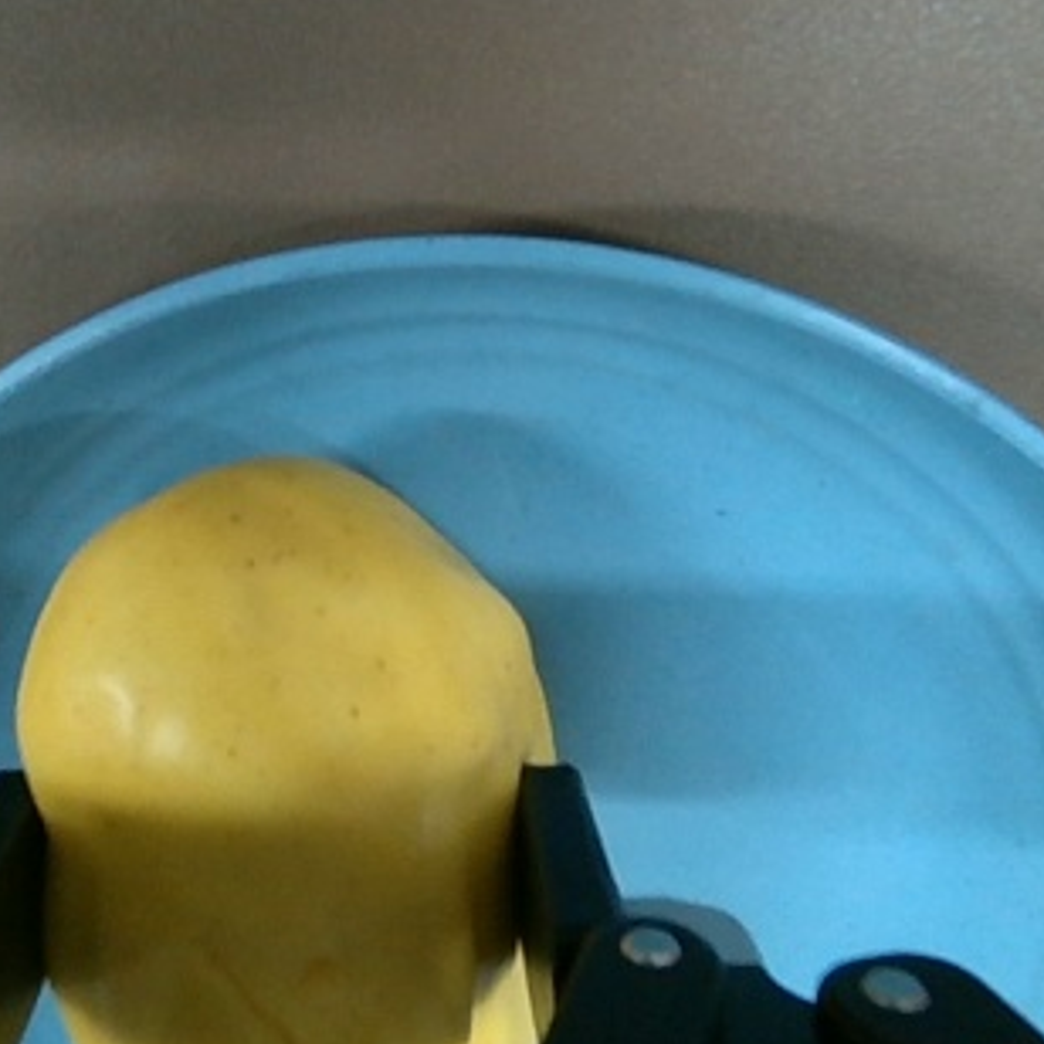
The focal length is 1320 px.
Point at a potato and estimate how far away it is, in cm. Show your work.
Pixel: (283, 774)
Opposite edges: (38, 810), (516, 810)
Apparent span = 516 - 38 = 478 px
Real span: about 5.2 cm
Distance from the camera = focal length * real span / apparent span = 1320 * 5.2 / 478 = 14.4 cm
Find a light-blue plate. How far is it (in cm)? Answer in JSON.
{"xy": [906, 584], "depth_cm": 16.2}
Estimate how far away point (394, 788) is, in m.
0.133
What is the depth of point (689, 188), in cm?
16.0
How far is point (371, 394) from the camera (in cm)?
16.4
